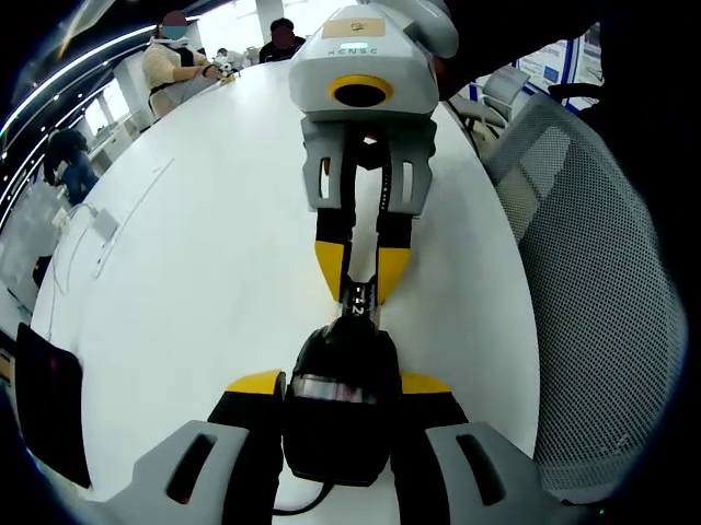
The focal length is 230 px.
Give the depth of the case @ (338, 421) relative to the camera. (in m) Number only.
0.069
Figure out the depth difference between pixel (330, 298) and the closer pixel (392, 143)
(in m) Number only.
0.057
How far does the case @ (338, 421) sit from pixel (330, 298) in m? Number only.
0.122
Need to know how much deeper pixel (450, 254) is than pixel (238, 335). (in m) Number only.
0.032
Which is nearer to the camera, would you say: pixel (206, 306) or pixel (481, 166)?
pixel (206, 306)
Camera-to-pixel (527, 338) range in m? Number only.
0.156
